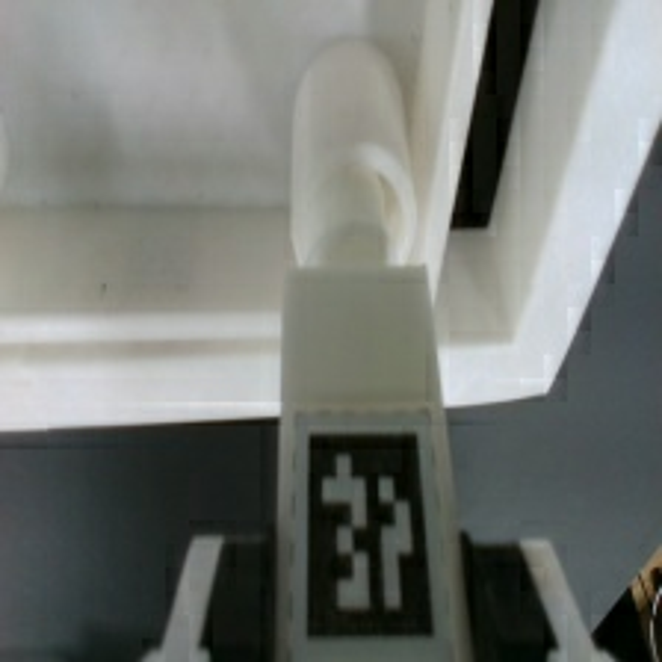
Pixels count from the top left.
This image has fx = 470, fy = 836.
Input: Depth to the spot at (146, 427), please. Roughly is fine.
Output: 21 centimeters
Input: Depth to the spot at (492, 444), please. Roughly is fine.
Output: 23 centimeters
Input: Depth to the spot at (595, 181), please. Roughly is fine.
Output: 12 centimeters
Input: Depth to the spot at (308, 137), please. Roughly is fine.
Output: 10 centimeters
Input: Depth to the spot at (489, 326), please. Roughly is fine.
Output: 14 centimeters
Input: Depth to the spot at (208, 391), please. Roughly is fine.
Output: 15 centimeters
